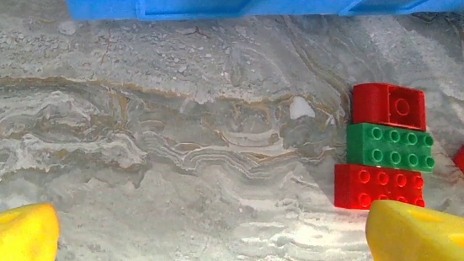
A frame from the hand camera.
**Question:** In the camera's view, which direction should the gripper travel to reach the red lego at pixel column 360, row 184, left or right?
**Answer:** right

**Question:** To get the green studded plastic brick at pixel column 373, row 145 more centred, should the arm rotate the camera a bit left?
**Answer:** no

